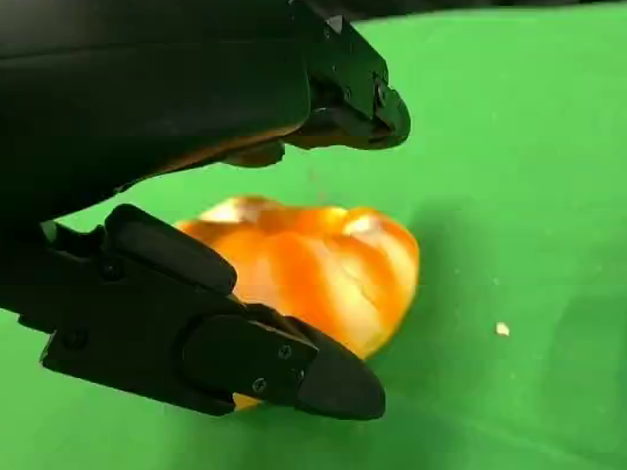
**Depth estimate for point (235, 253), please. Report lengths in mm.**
137 mm

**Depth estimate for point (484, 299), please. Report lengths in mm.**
160 mm

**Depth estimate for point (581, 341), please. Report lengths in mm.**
136 mm

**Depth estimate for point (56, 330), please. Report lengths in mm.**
78 mm

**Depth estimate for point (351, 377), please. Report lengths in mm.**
106 mm

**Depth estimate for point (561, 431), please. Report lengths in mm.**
119 mm

